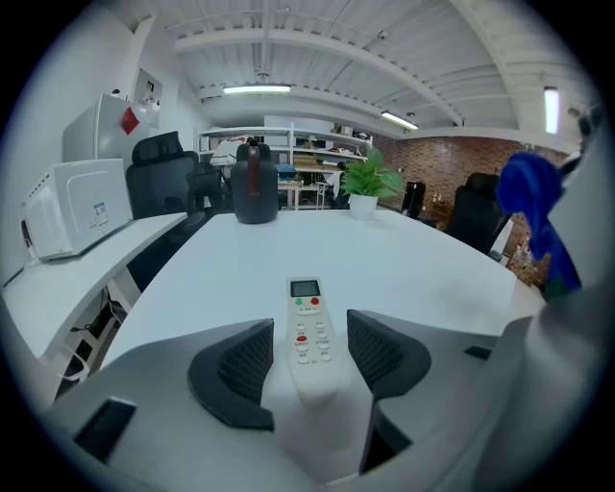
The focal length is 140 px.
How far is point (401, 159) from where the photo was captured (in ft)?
12.997

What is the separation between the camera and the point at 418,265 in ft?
0.789

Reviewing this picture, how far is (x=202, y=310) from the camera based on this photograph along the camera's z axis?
13.8cm

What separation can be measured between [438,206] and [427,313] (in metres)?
4.334

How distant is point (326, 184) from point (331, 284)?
112.93 inches

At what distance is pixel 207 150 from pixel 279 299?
11.268 feet

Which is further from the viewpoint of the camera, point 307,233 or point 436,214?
point 436,214

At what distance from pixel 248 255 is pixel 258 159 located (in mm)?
218

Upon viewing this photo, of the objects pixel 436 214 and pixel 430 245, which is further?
pixel 436 214

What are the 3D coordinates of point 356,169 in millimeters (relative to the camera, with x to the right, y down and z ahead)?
(148, -234, 423)

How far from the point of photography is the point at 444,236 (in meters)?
0.398

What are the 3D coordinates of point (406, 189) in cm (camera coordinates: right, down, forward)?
(290.1, -158.5, 372.3)

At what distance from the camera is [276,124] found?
4.101 metres

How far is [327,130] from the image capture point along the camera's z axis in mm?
4295

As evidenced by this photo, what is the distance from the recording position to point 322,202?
9.979 feet

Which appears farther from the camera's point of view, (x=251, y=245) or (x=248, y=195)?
(x=248, y=195)

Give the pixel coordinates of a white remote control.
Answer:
(309,328)

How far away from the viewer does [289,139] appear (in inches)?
105.51
